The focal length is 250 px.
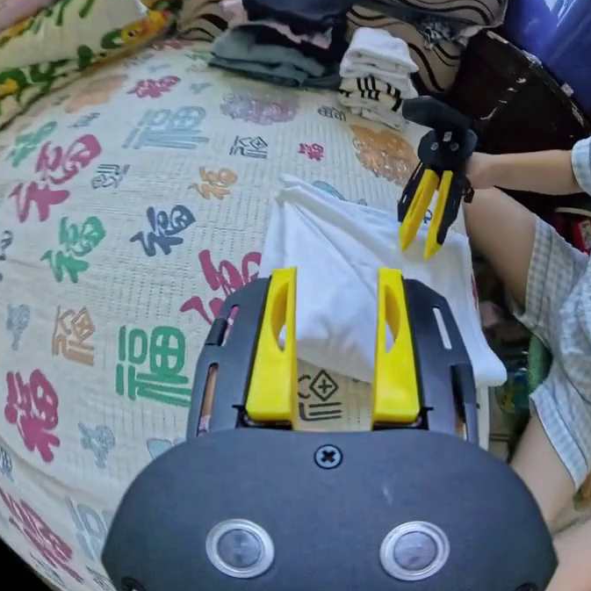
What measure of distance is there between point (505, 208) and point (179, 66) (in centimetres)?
101.0

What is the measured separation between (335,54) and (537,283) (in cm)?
81.5

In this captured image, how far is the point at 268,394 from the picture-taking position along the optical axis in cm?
7.1

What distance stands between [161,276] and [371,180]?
0.419 metres

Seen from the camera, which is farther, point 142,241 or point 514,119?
point 514,119

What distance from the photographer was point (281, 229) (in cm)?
35.4

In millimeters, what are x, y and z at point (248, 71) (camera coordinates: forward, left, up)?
(497, 159, 600)

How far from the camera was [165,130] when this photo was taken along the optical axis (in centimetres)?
40.3

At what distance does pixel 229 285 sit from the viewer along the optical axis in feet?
1.108

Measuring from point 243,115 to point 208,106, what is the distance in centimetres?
9.2

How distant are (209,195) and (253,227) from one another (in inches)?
3.77

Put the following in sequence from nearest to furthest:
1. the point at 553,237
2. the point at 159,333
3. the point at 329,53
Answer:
1. the point at 159,333
2. the point at 553,237
3. the point at 329,53

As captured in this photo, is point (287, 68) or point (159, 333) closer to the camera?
point (159, 333)

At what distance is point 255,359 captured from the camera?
8.1cm

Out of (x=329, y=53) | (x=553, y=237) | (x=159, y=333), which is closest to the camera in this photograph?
(x=159, y=333)

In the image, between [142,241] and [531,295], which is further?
[531,295]

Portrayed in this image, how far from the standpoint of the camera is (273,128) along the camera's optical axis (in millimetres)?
450

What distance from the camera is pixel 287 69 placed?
1.579ft

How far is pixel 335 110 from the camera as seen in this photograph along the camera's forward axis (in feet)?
1.699

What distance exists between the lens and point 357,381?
33.1 cm

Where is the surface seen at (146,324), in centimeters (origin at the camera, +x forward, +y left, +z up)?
(30.3, 20.1, -4.3)

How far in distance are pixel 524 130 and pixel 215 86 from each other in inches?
37.41

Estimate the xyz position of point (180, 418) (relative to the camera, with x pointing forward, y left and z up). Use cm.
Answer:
(28.1, 14.8, -15.7)
